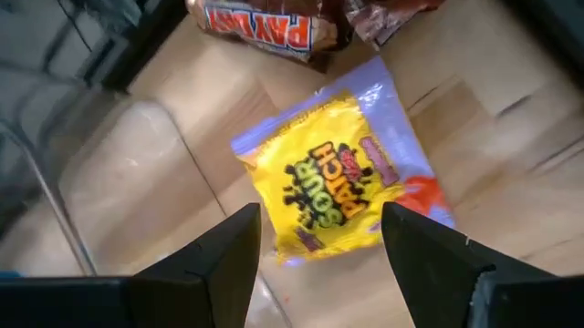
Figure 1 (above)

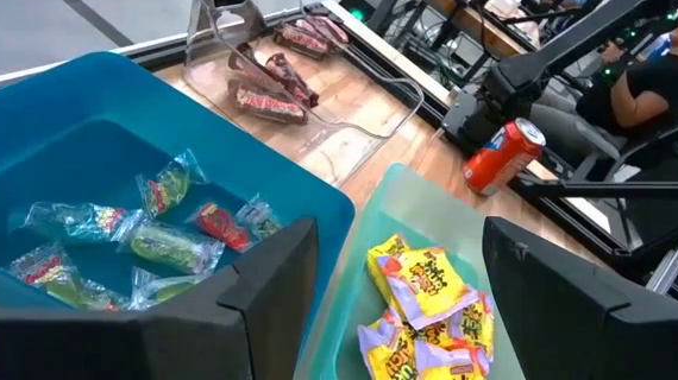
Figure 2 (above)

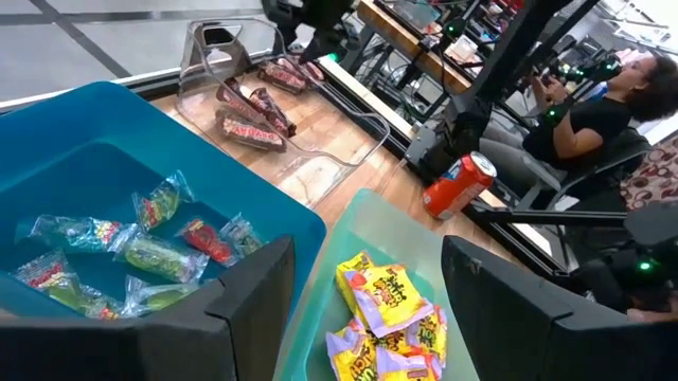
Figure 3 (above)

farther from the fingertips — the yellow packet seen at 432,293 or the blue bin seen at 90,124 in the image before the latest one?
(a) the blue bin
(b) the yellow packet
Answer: (a)
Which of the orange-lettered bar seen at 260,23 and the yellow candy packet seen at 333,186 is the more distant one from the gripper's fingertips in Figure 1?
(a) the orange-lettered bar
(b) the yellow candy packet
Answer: (a)
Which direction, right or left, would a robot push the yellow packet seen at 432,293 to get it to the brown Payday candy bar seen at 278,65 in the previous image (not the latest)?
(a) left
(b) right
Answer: (a)
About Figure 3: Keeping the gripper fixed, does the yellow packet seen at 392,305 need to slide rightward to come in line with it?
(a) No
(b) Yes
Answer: (a)
